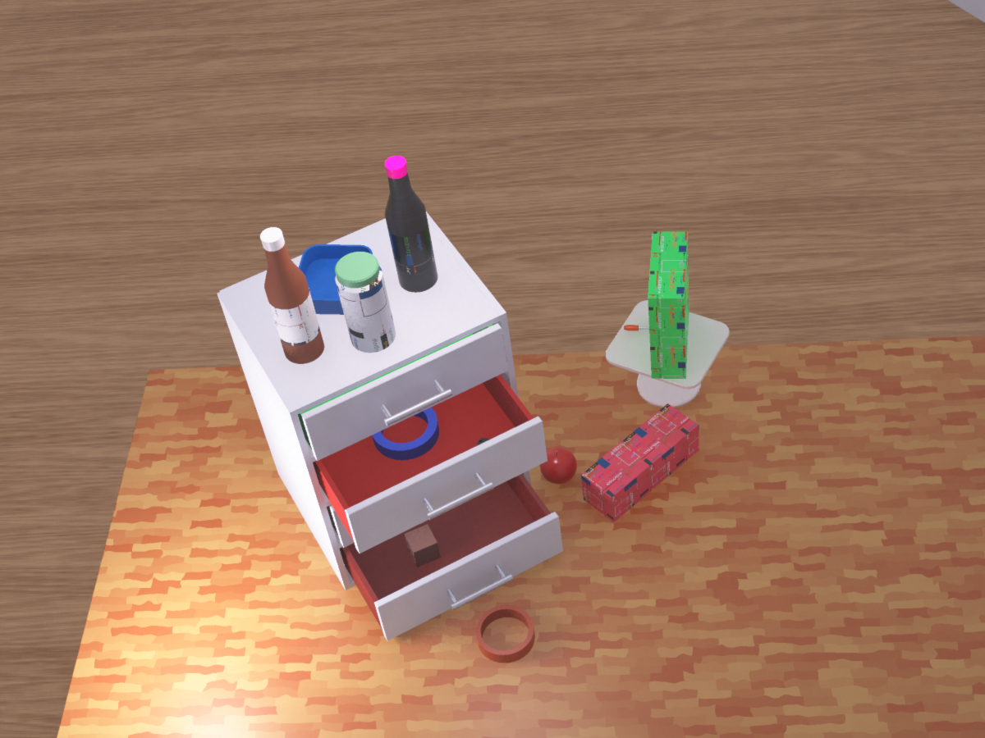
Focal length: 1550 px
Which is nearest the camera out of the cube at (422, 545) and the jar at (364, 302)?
jar
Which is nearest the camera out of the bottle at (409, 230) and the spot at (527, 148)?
bottle at (409, 230)
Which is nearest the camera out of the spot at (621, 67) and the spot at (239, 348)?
spot at (239, 348)
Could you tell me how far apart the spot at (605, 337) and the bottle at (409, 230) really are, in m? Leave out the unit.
1.66
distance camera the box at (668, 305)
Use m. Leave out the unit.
2.48
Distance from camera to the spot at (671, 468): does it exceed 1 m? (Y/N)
Y.
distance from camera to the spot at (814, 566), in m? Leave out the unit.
2.47
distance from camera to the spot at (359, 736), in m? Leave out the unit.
2.35
